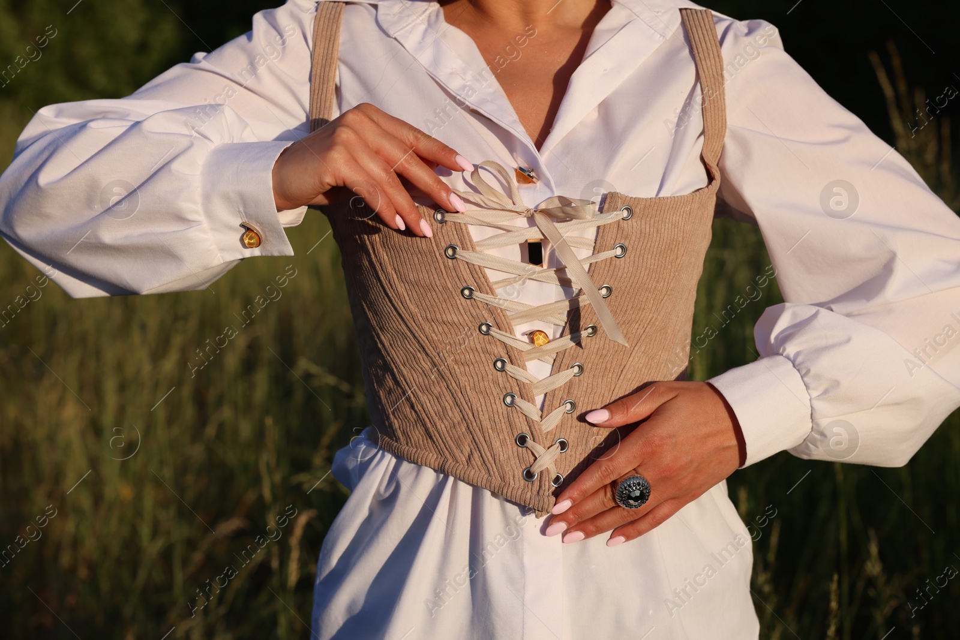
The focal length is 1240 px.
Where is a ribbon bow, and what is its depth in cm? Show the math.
Position in the image: (548, 231)
Opposite edges: (483, 162), (627, 345)
Size in the image = sqrt((627 - 483)^2 + (345 - 162)^2) = 233 px
Physical size ≈ 18.5 cm
Depth = focal length * physical size / size in the image = 1240 * 18.5 / 233 = 98.5 cm
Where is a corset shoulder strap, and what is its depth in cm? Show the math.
Position in the image: (708, 81)
Opposite edges: (699, 9), (718, 177)
Size in the image = sqrt((718 - 699)^2 + (177 - 9)^2) = 169 px
Physical size ≈ 13.9 cm
Depth = focal length * physical size / size in the image = 1240 * 13.9 / 169 = 102.0 cm
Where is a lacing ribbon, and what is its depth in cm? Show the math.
Position in the image: (546, 313)
Opposite edges: (497, 163), (561, 480)
Size in the image = sqrt((561 - 497)^2 + (480 - 163)^2) = 323 px
Physical size ≈ 25.9 cm
Depth = focal length * physical size / size in the image = 1240 * 25.9 / 323 = 99.4 cm
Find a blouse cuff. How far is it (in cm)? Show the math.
Position in the image: (244, 198)
Opposite edges: (236, 142), (252, 255)
Size in the image = sqrt((252 - 236)^2 + (255 - 142)^2) = 114 px
Physical size ≈ 9.1 cm
Depth = focal length * physical size / size in the image = 1240 * 9.1 / 114 = 99.0 cm
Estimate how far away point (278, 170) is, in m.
0.979
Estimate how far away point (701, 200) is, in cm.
101.7
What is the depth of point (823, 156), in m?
1.029
